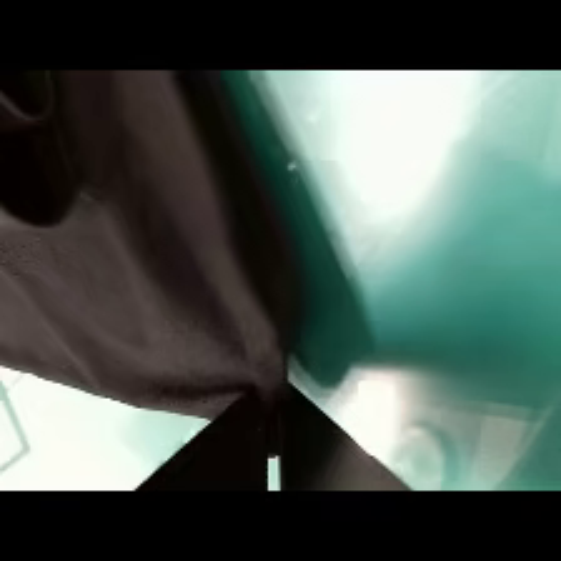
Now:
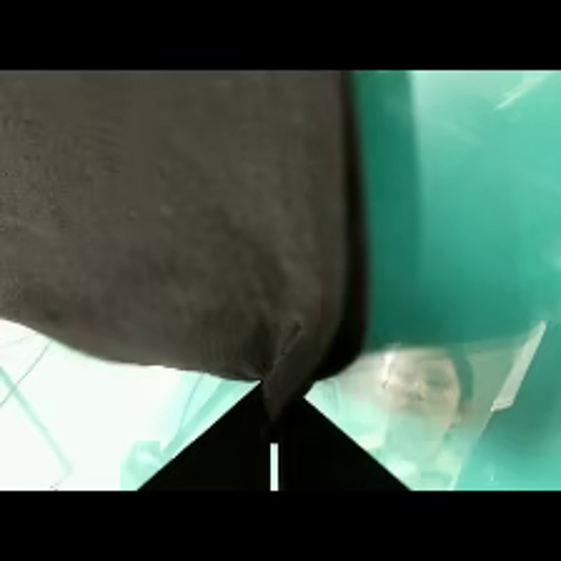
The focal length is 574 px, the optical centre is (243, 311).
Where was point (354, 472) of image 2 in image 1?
on the gripper
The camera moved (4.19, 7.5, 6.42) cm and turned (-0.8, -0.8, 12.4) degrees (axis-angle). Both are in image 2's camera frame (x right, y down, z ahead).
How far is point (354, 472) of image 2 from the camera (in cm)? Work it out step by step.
In image 1: it moves with the camera, so can't triangulate
Estimated depth ≈ 11.1 cm
